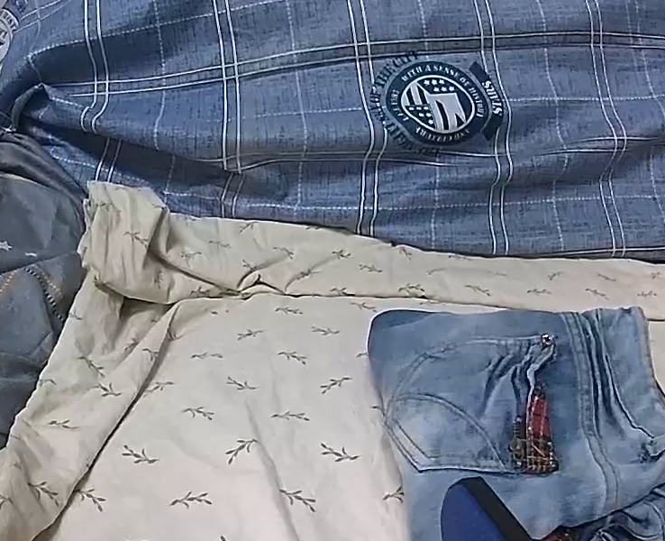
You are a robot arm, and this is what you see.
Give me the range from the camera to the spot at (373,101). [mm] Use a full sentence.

Measured from the camera, the spot at (373,101) is 606 mm away.

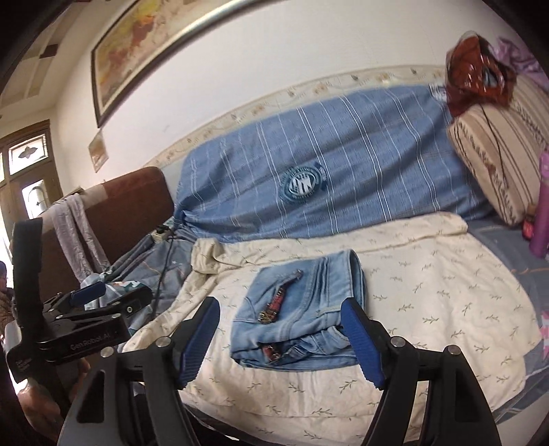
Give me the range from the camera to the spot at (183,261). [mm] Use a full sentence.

Measured from the camera, the spot at (183,261) is 661 mm away.

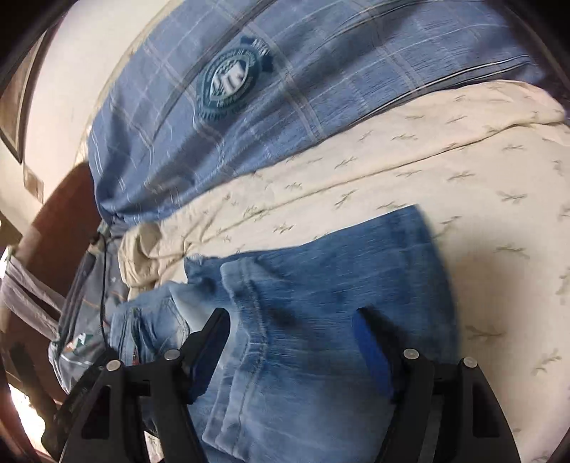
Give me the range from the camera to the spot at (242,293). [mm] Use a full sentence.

Measured from the camera, the spot at (242,293) is 143 mm away.

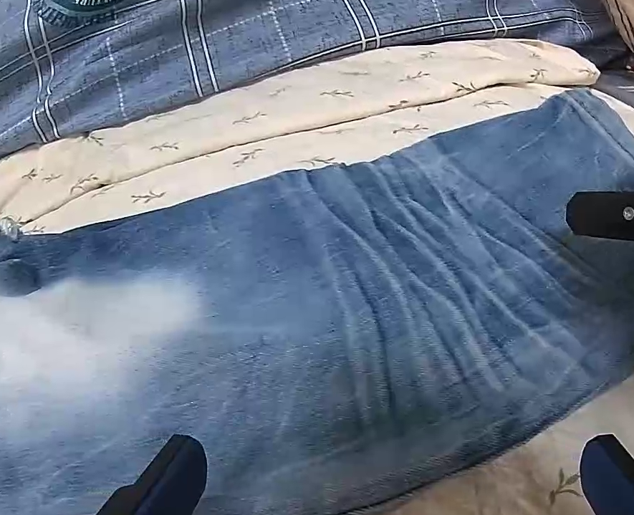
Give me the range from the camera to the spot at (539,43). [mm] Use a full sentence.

Measured from the camera, the spot at (539,43) is 379 mm away.

